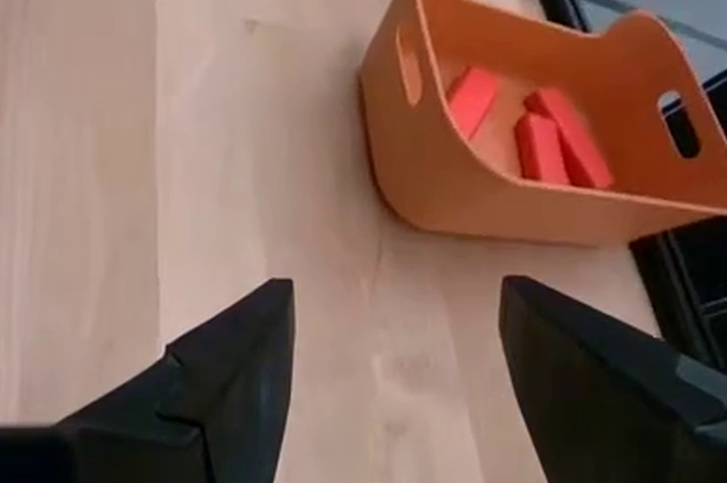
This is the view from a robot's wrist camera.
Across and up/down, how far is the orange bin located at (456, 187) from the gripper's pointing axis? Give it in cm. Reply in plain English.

In the gripper's own frame, pointing the fingers straight at the orange bin located at (456, 187) calls for a shift of 4.0 cm right and 3.5 cm down.

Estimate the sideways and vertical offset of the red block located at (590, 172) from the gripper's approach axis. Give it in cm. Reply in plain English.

The sideways and vertical offset from the gripper's axis to the red block located at (590, 172) is 14.8 cm right and 6.6 cm down.

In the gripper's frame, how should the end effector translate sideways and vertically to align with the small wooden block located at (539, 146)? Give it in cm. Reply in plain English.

The sideways and vertical offset from the gripper's axis to the small wooden block located at (539, 146) is 11.1 cm right and 4.6 cm down.

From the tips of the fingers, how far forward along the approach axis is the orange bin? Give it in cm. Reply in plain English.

15.6 cm forward.

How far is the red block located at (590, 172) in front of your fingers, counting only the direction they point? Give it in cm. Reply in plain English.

The red block located at (590, 172) is 27.3 cm ahead.

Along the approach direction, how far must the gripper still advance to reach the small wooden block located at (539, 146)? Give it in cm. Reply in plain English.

Roughly 26.5 cm.

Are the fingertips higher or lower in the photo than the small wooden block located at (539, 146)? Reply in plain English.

The fingertips are lower in the photo.

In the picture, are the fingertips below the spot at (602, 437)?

No.

